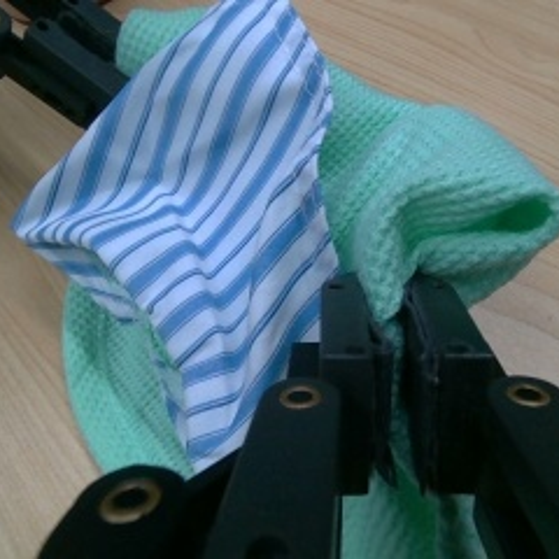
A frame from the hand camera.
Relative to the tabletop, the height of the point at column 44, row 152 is 0.000 metres.
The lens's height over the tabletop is 0.148 metres.
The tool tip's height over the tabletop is 0.050 metres.
